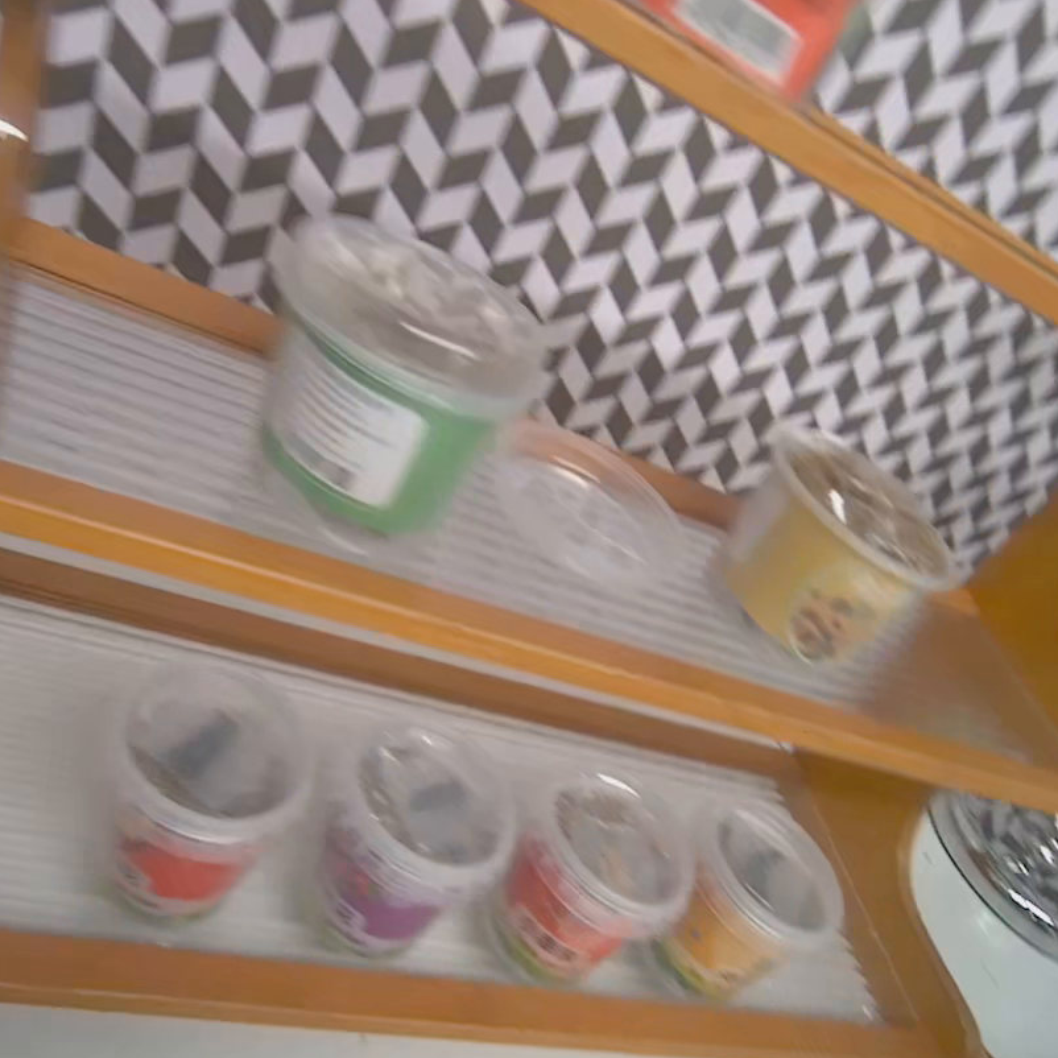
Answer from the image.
> Tell me how wide the round seed container located at 418,834 is.
A) 7.7 centimetres
B) 31.6 centimetres
C) 15.6 centimetres
A)
